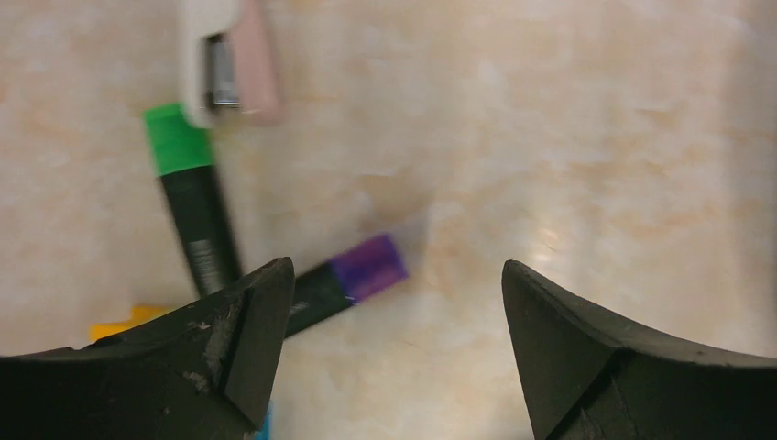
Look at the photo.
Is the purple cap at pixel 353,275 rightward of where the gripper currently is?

No.

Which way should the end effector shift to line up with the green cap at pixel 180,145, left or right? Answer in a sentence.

From the hand's current position, the green cap at pixel 180,145 is to the left.

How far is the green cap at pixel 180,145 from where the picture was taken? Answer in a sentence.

Seen from the camera, the green cap at pixel 180,145 lies at a depth of 18.8cm.

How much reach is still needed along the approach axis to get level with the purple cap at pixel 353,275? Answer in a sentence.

Along the gripper's pointing direction, the purple cap at pixel 353,275 lies ahead of the fingertips by 2.3cm.

